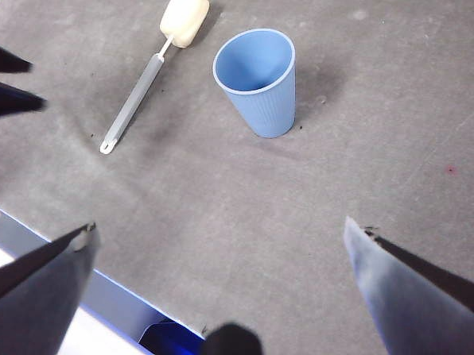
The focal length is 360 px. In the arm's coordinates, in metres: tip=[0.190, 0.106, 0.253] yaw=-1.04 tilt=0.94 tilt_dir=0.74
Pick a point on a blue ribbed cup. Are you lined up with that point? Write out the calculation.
Blue ribbed cup: at (254, 67)
Where the gripper would land if lowered vertically: (291, 322)
Gap right in the picture ≈ -0.013 m
Gap up in the picture ≈ 0.256 m
Picture right, in the arm's axes = (cos(yaw), sin(yaw)) = (cos(-1.04), sin(-1.04)) = (0.506, -0.862)
Picture up, in the arm's axes = (-sin(yaw), cos(yaw)) = (0.862, 0.506)
Move = gap right · picture right + gap up · picture up = -0.013 · (0.506, -0.862) + 0.256 · (0.862, 0.506) = (0.214, 0.141) m
Target = tip + move = (0.190, 0.106) + (0.214, 0.141) = (0.404, 0.247) m
Distance to move = √(0.214² + 0.141²) = 0.256 m
Lined up (within 0.02 m)? 0.256 ≥ 0.02, so no
